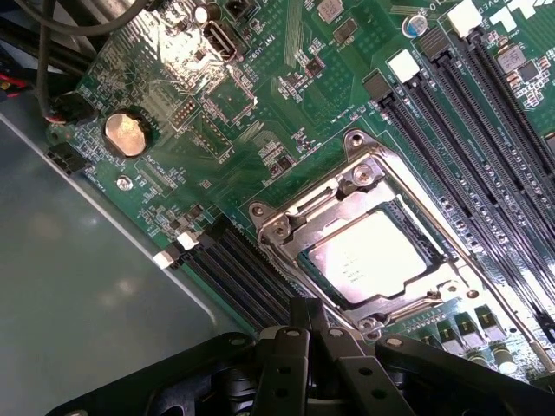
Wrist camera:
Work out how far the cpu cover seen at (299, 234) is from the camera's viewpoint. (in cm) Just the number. 15.7
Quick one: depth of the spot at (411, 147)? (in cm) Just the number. 13.4
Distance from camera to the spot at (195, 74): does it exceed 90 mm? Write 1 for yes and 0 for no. 1
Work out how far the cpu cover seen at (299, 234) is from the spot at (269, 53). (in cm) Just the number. 7.7
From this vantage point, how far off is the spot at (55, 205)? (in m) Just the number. 0.158
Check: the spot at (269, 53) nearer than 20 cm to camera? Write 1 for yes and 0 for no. 1
